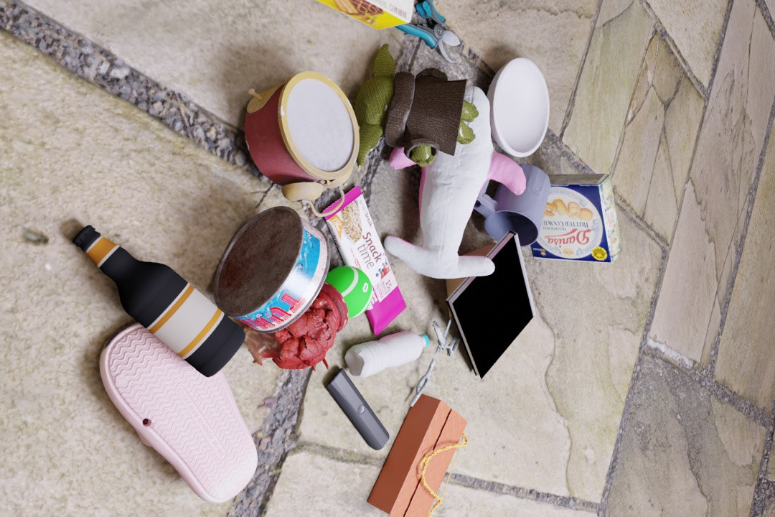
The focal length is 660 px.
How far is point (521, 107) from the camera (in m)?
1.007
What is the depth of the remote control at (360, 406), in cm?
88.6
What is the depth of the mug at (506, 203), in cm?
101.5
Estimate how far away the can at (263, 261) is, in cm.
69.6
